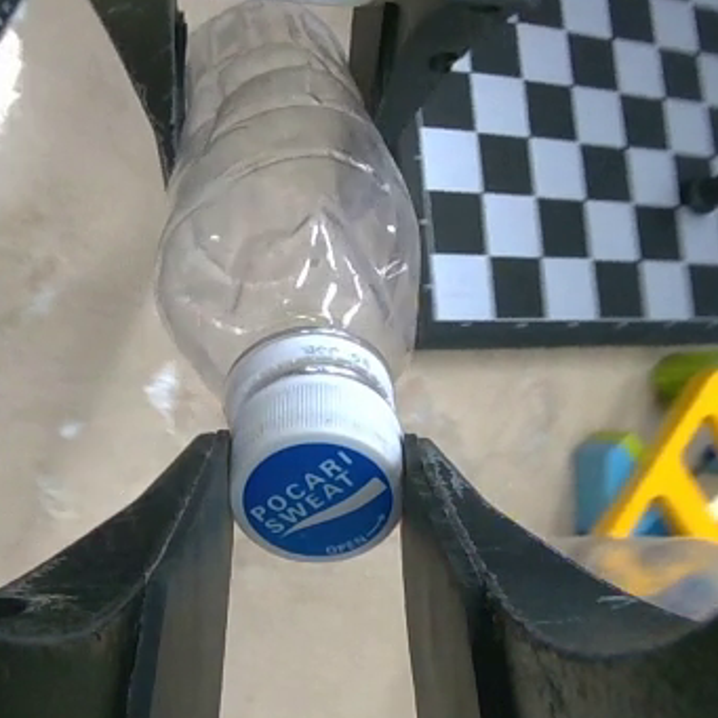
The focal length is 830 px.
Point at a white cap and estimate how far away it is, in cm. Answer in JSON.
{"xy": [316, 449], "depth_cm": 13.2}
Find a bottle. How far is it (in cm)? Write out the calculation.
Position in the image: (289, 247)
Opposite edges: (159, 270), (415, 292)
Size in the image = sqrt((415 - 159)^2 + (292 - 270)^2) = 257 px
Actual size ≈ 5.6 cm
Depth = focal length * actual size / size in the image = 830 * 5.6 / 257 = 18.1 cm
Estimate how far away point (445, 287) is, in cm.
44.2
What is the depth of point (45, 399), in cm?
37.8
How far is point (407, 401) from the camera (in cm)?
44.6
